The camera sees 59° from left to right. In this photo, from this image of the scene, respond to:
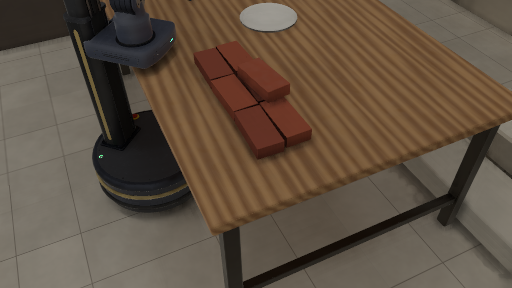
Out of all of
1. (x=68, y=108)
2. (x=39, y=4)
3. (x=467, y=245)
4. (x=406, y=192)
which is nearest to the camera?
(x=467, y=245)

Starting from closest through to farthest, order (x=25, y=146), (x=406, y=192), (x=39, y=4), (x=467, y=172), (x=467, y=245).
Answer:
(x=467, y=172)
(x=467, y=245)
(x=406, y=192)
(x=25, y=146)
(x=39, y=4)

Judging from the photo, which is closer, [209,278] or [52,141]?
[209,278]

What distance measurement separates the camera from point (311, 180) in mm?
1433

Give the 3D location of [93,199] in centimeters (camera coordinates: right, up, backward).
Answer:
(-86.3, -29.5, -238.8)

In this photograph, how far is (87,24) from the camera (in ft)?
6.00

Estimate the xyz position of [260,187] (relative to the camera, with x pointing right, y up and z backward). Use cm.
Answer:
(1.4, -13.7, -141.4)

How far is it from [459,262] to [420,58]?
96.5 cm

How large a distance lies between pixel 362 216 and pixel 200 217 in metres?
0.83

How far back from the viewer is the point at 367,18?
2.18 metres

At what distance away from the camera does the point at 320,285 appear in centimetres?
201.7

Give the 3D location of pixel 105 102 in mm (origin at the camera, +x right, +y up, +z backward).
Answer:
(-702, 193, -2096)

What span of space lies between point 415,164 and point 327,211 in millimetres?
539

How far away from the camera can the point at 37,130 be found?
2788mm

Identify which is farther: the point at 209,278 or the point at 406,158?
the point at 209,278

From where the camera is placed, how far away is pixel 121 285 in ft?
6.65

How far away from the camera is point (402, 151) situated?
1.52 m

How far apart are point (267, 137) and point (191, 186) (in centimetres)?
30.0

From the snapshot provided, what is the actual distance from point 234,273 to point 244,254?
1.686 ft

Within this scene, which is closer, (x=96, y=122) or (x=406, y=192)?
(x=406, y=192)

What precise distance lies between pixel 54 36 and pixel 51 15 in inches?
6.93

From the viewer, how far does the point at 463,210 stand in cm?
215.3

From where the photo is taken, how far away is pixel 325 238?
219.6 centimetres
